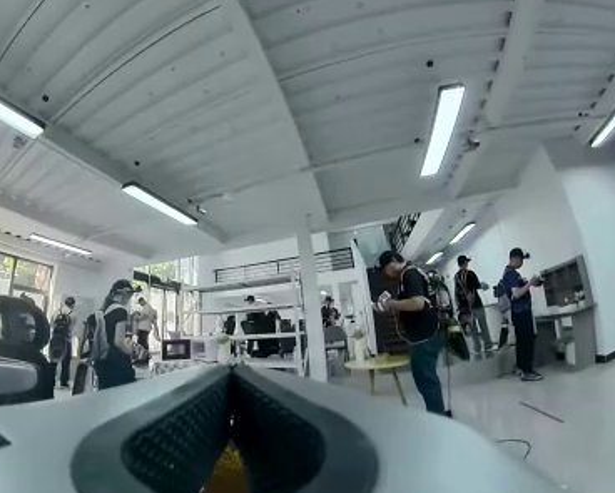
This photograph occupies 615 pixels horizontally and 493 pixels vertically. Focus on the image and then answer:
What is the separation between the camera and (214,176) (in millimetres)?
2770

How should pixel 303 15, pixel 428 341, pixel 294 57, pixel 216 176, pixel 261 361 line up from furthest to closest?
pixel 261 361
pixel 216 176
pixel 428 341
pixel 294 57
pixel 303 15

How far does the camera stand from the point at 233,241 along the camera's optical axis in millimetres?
4438

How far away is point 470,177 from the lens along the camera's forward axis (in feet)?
11.21

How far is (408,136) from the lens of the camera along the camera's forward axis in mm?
2668

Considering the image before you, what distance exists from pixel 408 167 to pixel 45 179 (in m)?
4.62

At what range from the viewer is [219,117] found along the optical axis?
1989mm

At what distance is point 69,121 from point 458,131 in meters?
4.00

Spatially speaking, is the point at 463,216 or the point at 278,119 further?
the point at 463,216

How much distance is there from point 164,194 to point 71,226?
1966mm

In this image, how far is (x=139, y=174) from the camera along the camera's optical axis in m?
2.41

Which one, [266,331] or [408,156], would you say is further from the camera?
[266,331]

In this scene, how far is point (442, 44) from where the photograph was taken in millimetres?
1633

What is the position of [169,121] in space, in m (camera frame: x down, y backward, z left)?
(-1.143, -1.869, 1.176)

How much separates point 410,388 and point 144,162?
4363 mm

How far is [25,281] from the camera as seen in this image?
2.97m

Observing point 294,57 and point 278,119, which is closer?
point 294,57

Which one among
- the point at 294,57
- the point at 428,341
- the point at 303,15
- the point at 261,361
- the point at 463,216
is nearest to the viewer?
the point at 303,15

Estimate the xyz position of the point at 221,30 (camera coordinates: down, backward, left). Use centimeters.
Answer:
(-143.2, -128.4, 47.9)

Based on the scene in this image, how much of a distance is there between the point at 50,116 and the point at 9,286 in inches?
164.91

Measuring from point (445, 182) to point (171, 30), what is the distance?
155.26 inches

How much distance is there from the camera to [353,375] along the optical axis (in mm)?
3850

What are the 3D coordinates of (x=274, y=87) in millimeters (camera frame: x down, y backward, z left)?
(-1148, -1642, 187)
